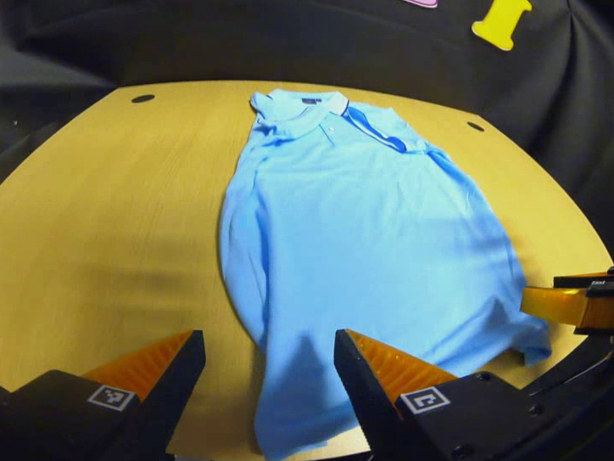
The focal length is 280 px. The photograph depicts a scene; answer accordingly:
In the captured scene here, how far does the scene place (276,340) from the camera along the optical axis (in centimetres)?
16.6

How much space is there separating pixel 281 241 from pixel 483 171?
1.348ft

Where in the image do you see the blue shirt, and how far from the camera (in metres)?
[350,243], 0.242 metres

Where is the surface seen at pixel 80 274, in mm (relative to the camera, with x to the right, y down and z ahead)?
(-189, 47, 168)

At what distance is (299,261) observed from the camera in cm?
21.8

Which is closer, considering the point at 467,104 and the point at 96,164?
the point at 96,164

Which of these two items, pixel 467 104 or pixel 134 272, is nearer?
pixel 134 272

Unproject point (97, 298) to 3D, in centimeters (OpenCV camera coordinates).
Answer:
(-16.0, 6.4, 16.0)

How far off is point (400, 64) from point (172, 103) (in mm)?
545

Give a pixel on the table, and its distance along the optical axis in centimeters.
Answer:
(87,226), 20.3 centimeters

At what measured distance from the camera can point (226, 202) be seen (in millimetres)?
248

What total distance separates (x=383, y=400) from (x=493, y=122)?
0.98m

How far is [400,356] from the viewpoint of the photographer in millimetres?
112

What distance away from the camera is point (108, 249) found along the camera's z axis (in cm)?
19.2

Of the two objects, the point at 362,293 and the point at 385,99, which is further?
the point at 385,99

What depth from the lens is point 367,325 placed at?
0.19m

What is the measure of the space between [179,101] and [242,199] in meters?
0.36

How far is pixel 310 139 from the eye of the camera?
36.5 cm

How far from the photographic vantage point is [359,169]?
1.067ft
